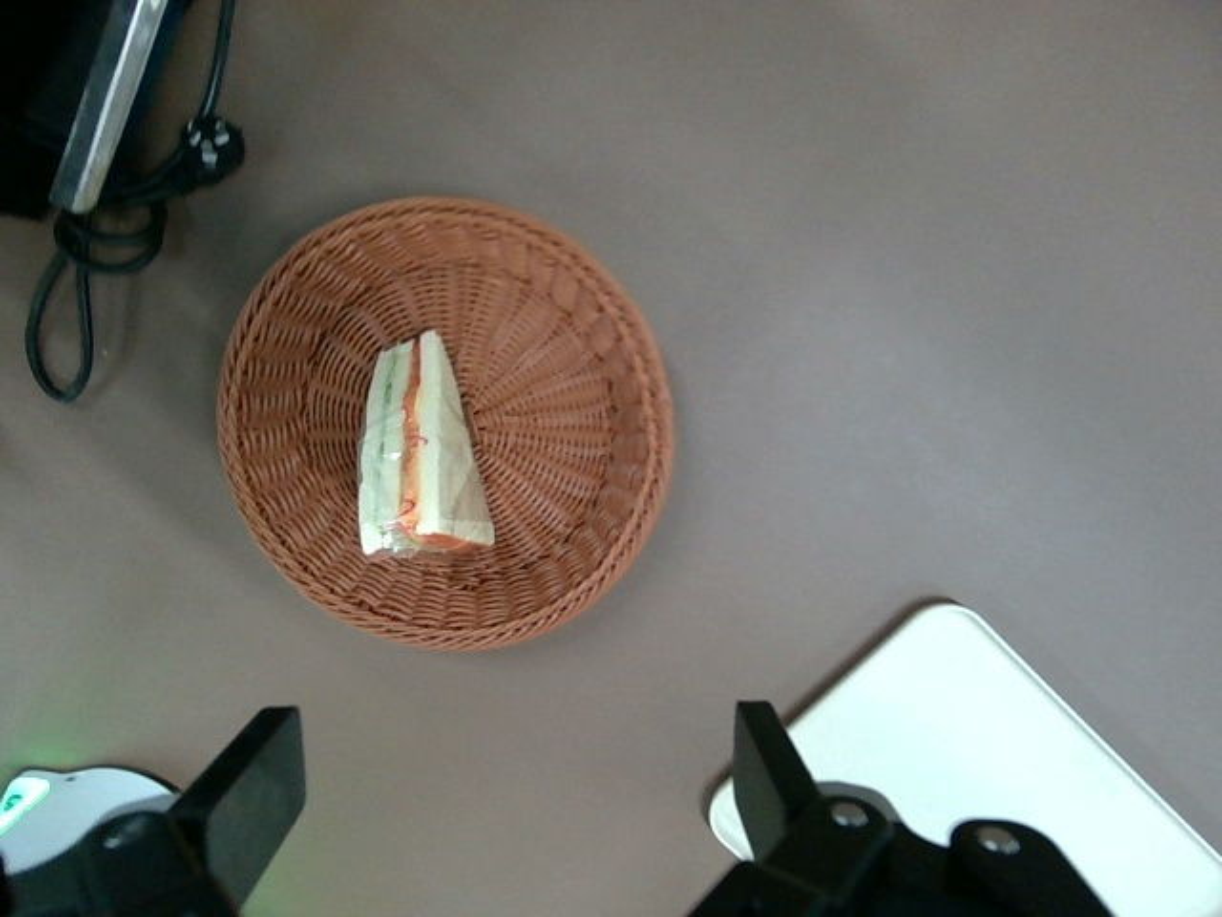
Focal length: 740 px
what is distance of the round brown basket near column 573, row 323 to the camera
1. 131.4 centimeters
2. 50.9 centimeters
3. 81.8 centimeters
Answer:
2.
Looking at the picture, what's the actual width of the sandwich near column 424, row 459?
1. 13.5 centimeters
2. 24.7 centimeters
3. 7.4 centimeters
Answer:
3.
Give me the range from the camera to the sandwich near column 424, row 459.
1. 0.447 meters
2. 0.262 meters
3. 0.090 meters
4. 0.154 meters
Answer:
1.
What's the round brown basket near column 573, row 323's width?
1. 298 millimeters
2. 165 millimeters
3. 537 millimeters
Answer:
1.
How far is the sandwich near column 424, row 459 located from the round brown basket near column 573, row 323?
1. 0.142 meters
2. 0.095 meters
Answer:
1.
